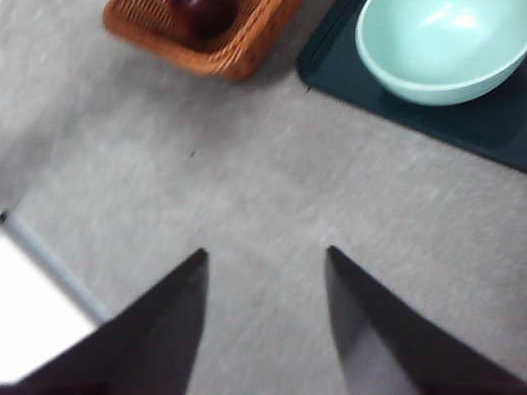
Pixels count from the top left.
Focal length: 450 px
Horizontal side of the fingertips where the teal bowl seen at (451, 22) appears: right
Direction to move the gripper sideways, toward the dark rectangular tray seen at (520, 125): right.
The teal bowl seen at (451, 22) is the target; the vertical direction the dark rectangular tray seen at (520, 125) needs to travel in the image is up.
